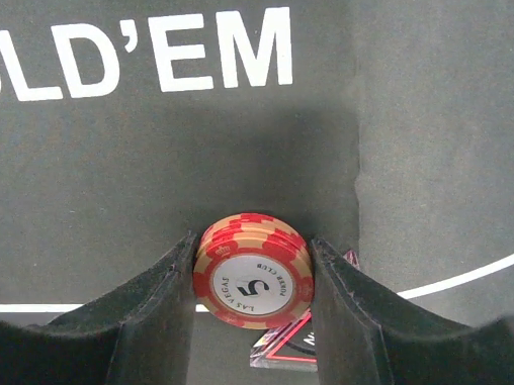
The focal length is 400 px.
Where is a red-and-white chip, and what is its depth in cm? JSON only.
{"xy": [252, 274], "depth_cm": 12.7}
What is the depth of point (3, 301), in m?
0.178
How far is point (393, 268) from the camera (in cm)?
15.4
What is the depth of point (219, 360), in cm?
18.7
